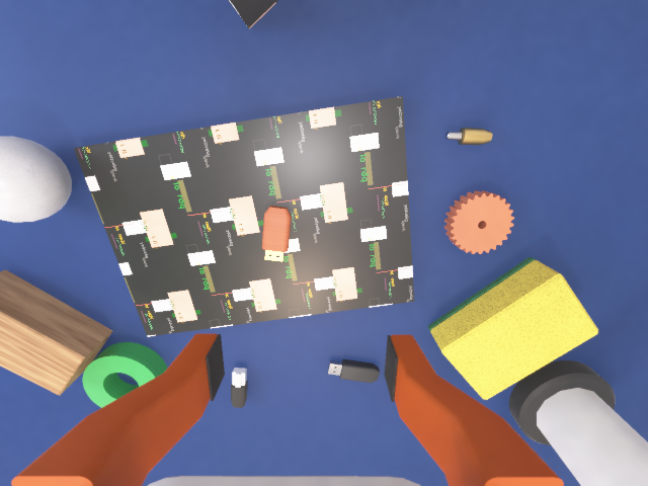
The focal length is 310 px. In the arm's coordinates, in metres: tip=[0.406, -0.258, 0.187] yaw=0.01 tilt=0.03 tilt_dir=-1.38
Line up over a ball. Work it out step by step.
Ball: pixel (30, 180)
Spot straight below the gripper: (312, 248)
Gap right in the picture ≈ -0.175 m
Gap up in the picture ≈ 0.057 m
Picture right, in the arm's axes = (cos(yaw), sin(yaw)) = (cos(0.01), sin(0.01)) = (1.000, 0.010)
Picture up, in the arm's axes = (-sin(yaw), cos(yaw)) = (-0.010, 1.000)
Move = gap right * picture right + gap up * picture up = -0.175 * (1.000, 0.010) + 0.057 * (-0.010, 1.000) = (-0.176, 0.055) m
Target = tip + move = (0.406, -0.258) + (-0.176, 0.055) = (0.230, -0.203) m
Distance to move = sqrt((-0.176)^2 + 0.055^2) = 0.184 m
Lined up already (within 0.02 m)? 0.184 >= 0.02, so no
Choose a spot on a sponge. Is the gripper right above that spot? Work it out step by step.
Sponge: pixel (512, 327)
Spot straight below the gripper: (312, 248)
Gap right in the picture ≈ 0.157 m
Gap up in the picture ≈ -0.056 m
Picture right, in the arm's axes = (cos(yaw), sin(yaw)) = (cos(0.01), sin(0.01)) = (1.000, 0.010)
Picture up, in the arm's axes = (-sin(yaw), cos(yaw)) = (-0.010, 1.000)
Move = gap right * picture right + gap up * picture up = 0.157 * (1.000, 0.010) + (-0.056) * (-0.010, 1.000) = (0.158, -0.054) m
Target = tip + move = (0.406, -0.258) + (0.158, -0.054) = (0.564, -0.312) m
Distance to move = sqrt(0.158^2 + (-0.054)^2) = 0.167 m
Lined up (within 0.02 m)? 0.167 >= 0.02, so no
